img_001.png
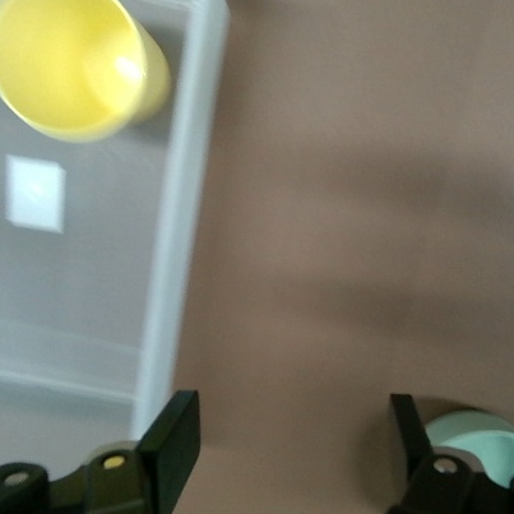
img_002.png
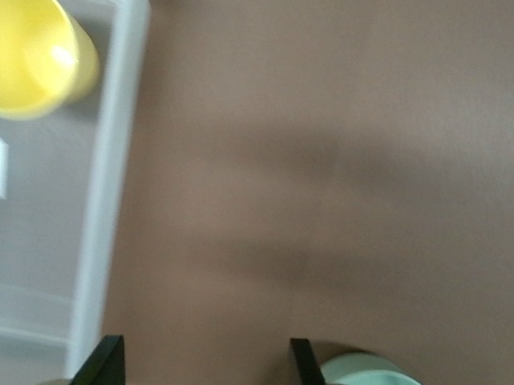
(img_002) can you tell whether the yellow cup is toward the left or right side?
Left
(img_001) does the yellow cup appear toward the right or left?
Left
